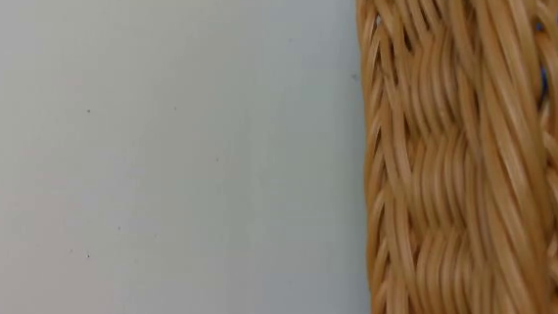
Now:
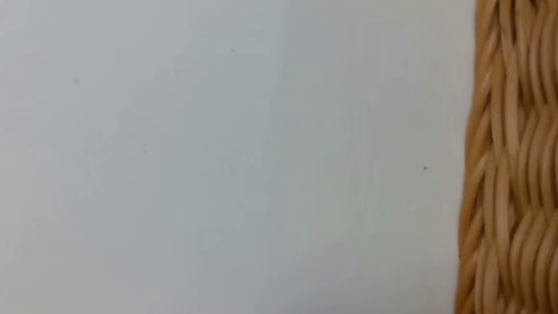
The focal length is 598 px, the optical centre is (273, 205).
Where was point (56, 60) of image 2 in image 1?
out of view
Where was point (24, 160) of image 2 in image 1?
out of view
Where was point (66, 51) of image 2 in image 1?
out of view
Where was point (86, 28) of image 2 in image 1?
out of view
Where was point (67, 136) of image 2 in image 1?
out of view
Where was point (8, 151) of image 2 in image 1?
out of view
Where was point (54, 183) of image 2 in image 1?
out of view
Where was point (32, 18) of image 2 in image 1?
out of view
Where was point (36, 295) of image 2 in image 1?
out of view
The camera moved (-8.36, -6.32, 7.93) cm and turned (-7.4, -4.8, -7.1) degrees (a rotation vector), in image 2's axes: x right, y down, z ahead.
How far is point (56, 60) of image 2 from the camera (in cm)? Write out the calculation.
Match in image 1: out of view, so can't triangulate
Estimated depth ≈ 13.0 cm
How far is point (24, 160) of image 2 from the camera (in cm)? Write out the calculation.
Match in image 1: out of view, so can't triangulate
Estimated depth ≈ 12.7 cm
